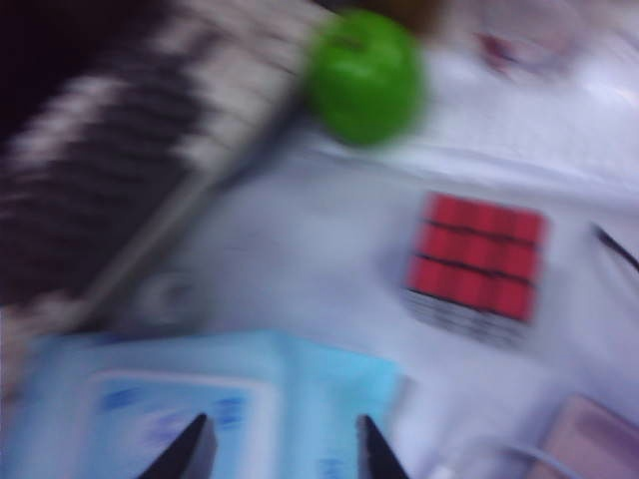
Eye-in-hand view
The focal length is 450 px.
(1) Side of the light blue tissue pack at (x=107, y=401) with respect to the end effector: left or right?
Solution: left
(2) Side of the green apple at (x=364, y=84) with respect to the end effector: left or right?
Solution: right
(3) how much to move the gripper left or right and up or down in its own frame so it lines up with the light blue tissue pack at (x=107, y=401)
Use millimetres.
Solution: It's 113 mm left and 120 mm down in the gripper's frame.
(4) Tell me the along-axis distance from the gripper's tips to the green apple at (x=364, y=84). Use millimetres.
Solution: 220 mm in the pointing direction.
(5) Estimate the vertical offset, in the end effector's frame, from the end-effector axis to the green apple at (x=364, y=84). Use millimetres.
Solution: In gripper coordinates, the vertical correction needed to align with the green apple at (x=364, y=84) is 29 mm up.
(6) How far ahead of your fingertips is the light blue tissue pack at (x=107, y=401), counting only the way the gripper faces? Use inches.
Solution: 4.4 in from the fingertips.
